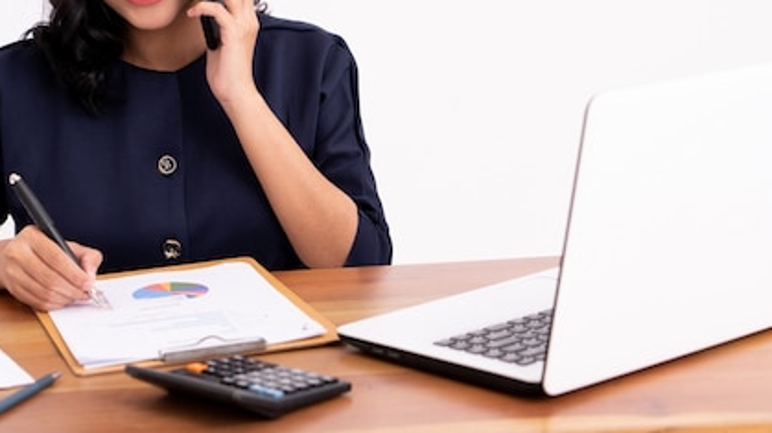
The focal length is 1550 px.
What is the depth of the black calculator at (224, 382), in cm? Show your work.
Endpoints: (127, 367), (350, 390)
Actual span ≈ 20.2 cm
Apparent span = √((350 - 127)² + (390 - 367)²) = 224 px
Depth = focal length × actual span / apparent span = 1550 × 20.2 / 224 = 139.8 cm
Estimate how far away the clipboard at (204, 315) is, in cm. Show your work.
Endpoints: (47, 334), (304, 302)
Actual span ≈ 26.4 cm
Apparent span = √((304 - 47)² + (334 - 302)²) = 259 px
Depth = focal length × actual span / apparent span = 1550 × 26.4 / 259 = 158.0 cm
